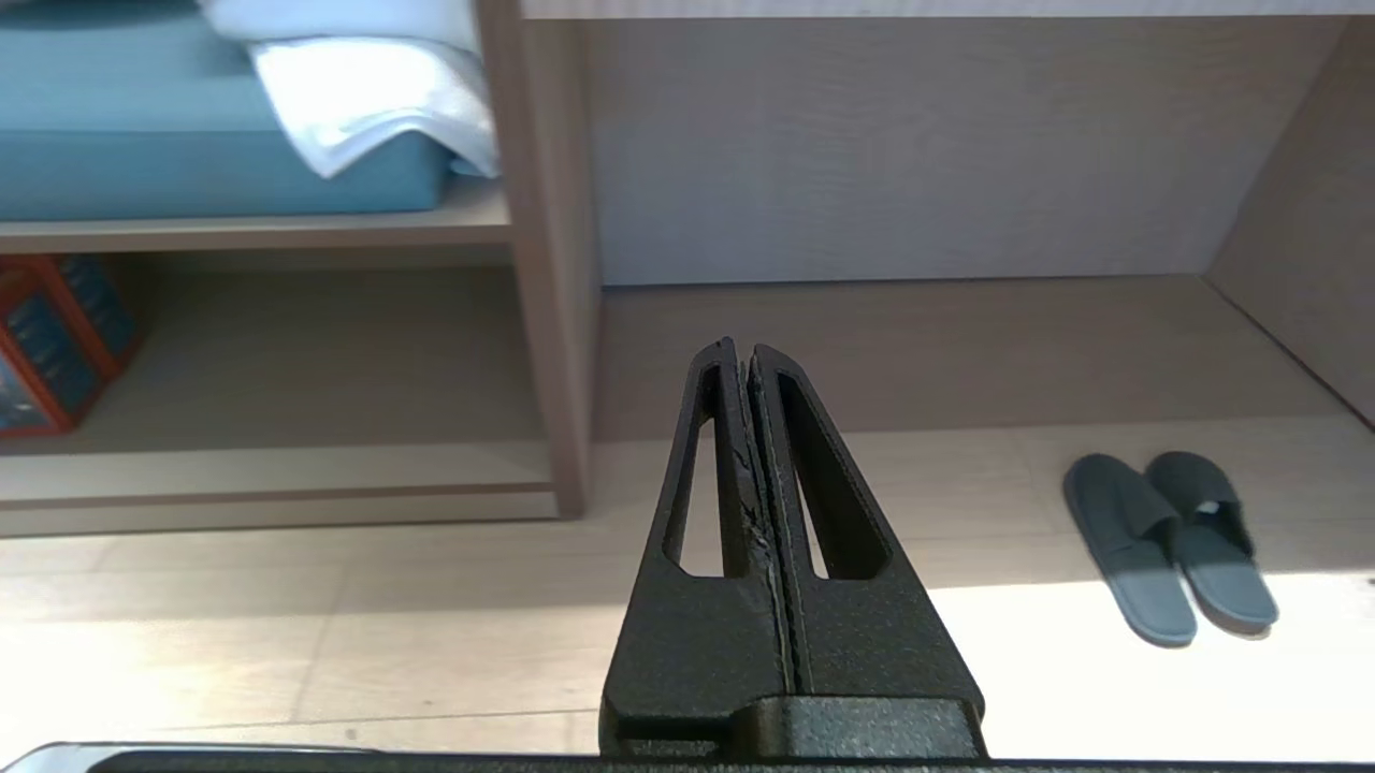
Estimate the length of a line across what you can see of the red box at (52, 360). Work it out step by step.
True size ≈ 17.3 cm
Edge pixels: (52, 299), (52, 433)
Size in pixels = 433 − 299 = 134 px
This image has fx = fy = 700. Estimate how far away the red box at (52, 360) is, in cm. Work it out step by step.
Distance = focal length × true size / size in pixels = 700 × 17.3 / 134 = 90.4 cm
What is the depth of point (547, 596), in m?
0.83
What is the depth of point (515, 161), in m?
0.59
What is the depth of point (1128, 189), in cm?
120.8
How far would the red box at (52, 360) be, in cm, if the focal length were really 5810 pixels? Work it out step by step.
Distance = focal length × true size / size in pixels = 5810 × 17.3 / 134 = 750.1 cm
